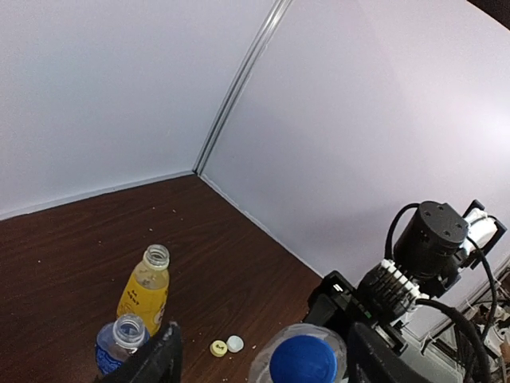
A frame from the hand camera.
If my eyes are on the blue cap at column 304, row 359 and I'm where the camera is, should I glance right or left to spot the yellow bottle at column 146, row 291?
Left
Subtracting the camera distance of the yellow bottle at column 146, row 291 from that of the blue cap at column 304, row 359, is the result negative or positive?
Negative
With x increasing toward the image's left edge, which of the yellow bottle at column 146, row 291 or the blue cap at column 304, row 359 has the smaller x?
The blue cap
